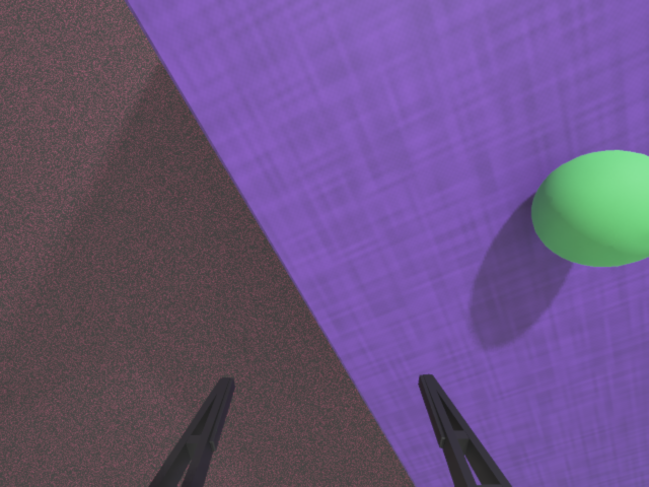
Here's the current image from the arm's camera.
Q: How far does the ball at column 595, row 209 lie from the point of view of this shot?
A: ~136 mm
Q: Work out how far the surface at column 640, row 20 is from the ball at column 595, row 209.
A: ~98 mm
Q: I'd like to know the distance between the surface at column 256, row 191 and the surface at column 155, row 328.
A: ~1275 mm
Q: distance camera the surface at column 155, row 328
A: ~1230 mm
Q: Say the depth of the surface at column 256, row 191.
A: ~179 mm
